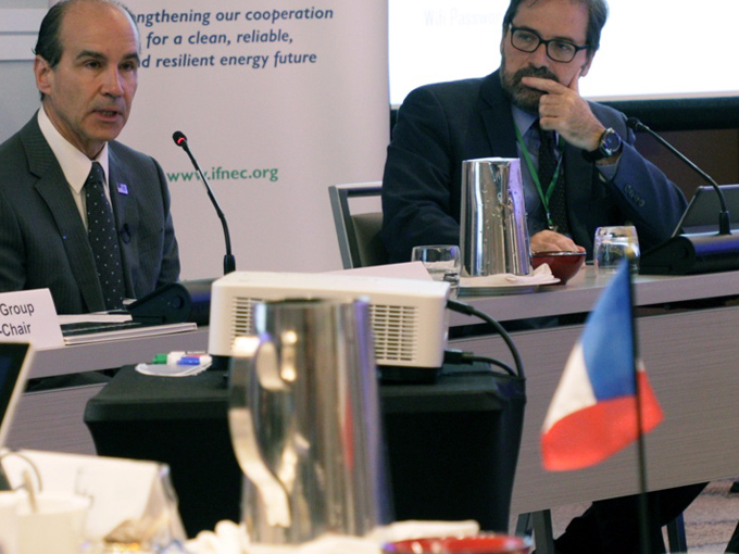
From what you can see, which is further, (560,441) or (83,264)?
(83,264)

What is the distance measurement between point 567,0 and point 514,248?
138 centimetres

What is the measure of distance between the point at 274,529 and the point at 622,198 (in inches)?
186

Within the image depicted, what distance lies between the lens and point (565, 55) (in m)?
7.03

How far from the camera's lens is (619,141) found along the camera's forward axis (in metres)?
6.84

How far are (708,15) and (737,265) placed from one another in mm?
3667

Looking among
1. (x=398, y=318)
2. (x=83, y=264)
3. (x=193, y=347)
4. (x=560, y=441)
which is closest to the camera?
(x=560, y=441)

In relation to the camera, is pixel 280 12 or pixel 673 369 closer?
pixel 673 369

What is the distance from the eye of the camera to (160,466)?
91.8 inches

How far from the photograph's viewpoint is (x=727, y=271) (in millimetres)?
6065

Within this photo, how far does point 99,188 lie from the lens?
6.20 meters

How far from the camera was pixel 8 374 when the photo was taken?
2.17 meters

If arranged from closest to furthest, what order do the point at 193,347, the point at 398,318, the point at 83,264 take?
the point at 398,318, the point at 193,347, the point at 83,264

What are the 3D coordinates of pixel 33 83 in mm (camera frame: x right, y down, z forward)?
(-1055, -608, 9260)

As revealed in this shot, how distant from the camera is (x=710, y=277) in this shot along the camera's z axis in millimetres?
5898

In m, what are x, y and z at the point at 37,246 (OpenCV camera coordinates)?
(-0.66, -0.06, 5.89)

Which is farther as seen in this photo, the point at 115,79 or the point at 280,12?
the point at 280,12

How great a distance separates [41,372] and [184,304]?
524 mm

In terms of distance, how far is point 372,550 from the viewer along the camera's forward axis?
2201mm

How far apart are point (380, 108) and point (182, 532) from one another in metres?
6.44

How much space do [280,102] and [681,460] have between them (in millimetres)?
3146

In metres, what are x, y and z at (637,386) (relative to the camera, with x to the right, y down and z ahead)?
(0.18, 0.08, 2.05)

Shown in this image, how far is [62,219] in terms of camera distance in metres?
6.00
